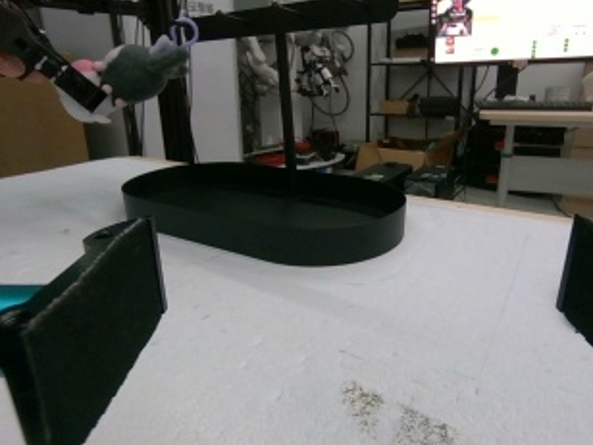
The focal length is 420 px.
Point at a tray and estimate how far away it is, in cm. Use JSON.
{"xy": [230, 220], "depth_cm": 32.4}
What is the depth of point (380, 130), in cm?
346.8
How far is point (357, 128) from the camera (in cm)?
352.8
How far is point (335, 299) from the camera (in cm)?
26.1
